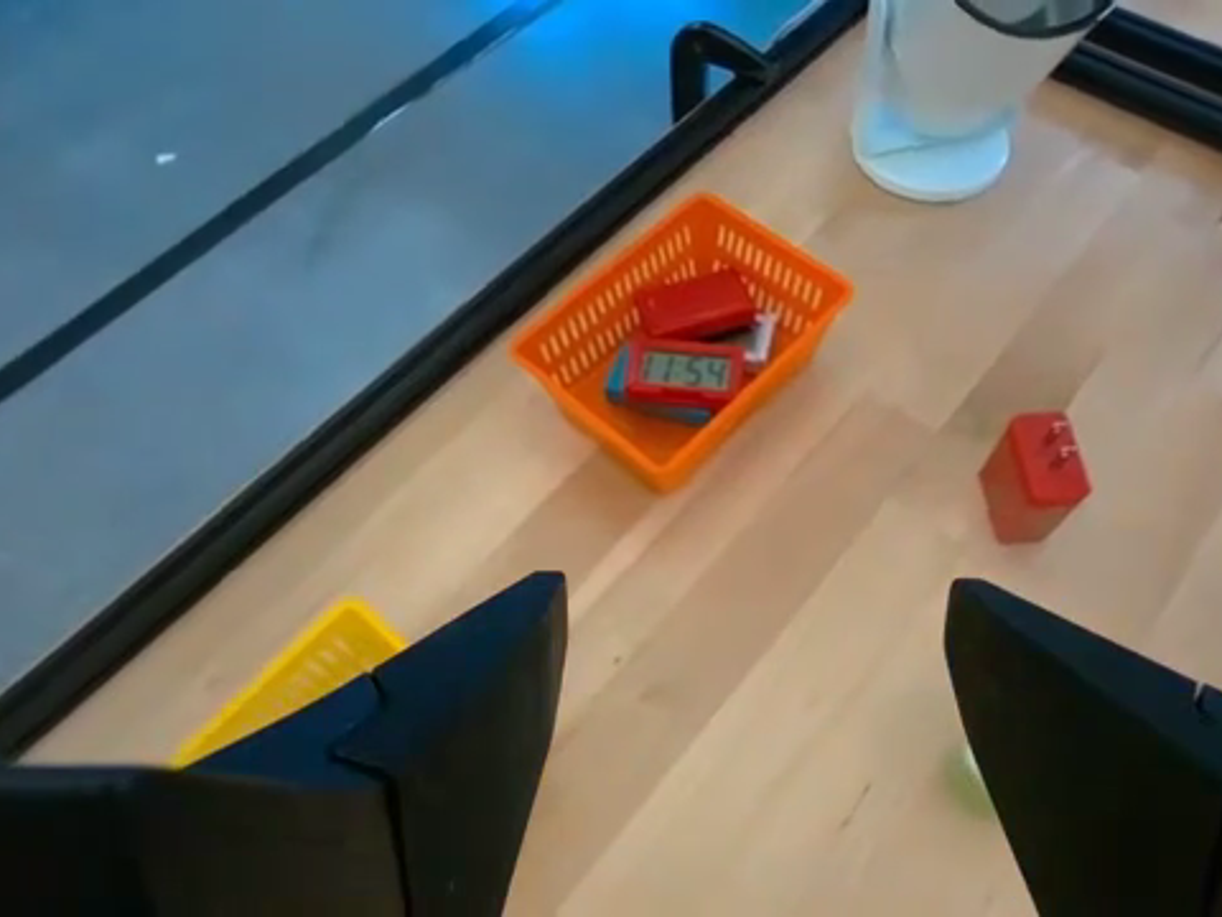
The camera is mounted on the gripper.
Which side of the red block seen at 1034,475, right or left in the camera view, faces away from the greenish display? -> right
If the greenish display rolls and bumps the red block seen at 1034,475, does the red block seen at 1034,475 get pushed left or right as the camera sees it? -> right
